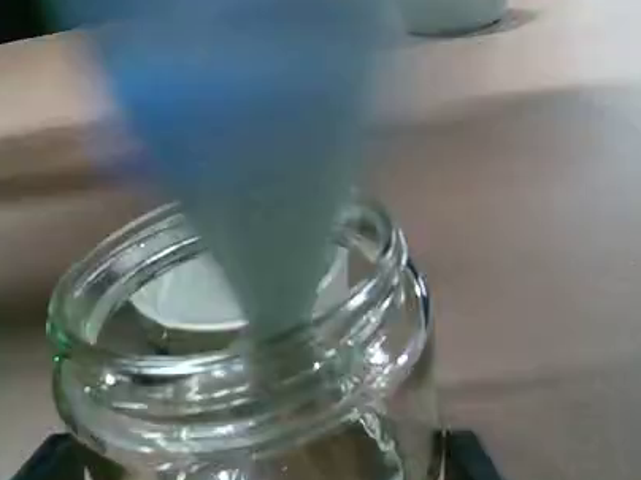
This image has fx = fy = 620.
In camera coordinates, the pale green IKEA spoon at (x=253, y=175) has a depth of 12.4cm.
Of the point at (x=180, y=18) and the point at (x=472, y=281), the lower depth value goes to the point at (x=180, y=18).
Depth-wise, of the point at (x=530, y=34) and the point at (x=170, y=361), the nearer is the point at (x=170, y=361).
Between the point at (x=299, y=232) and the point at (x=584, y=209), the lens is nearest to the point at (x=299, y=232).
The picture puts the point at (x=67, y=452) at a depth of 13.1cm.
The distance from the point at (x=530, y=34) to the pale green IKEA spoon at (x=253, y=175) is 47.7cm.
